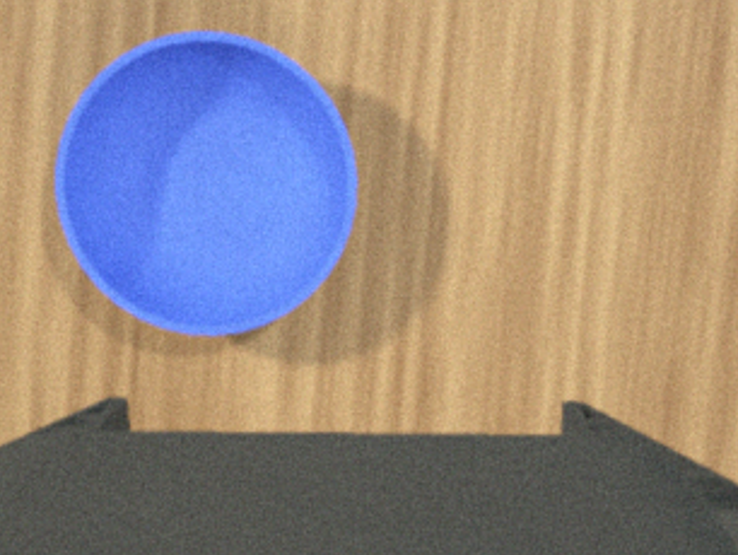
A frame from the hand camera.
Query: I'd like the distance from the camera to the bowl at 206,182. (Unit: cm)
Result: Roughly 30.2 centimeters.
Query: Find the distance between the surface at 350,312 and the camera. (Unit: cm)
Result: Approximately 31.1 centimeters.
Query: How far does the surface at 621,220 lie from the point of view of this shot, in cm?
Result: Depth: 30.0 centimeters.
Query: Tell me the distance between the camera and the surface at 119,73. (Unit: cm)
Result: Its depth is about 27.7 centimeters.
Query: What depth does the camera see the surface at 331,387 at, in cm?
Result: It's 31.6 centimeters away.
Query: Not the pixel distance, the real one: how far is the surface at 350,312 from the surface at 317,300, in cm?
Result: About 1.4 centimeters, straight-line.
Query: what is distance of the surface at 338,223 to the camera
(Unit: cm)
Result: The camera is 28.4 centimeters from the surface at 338,223.
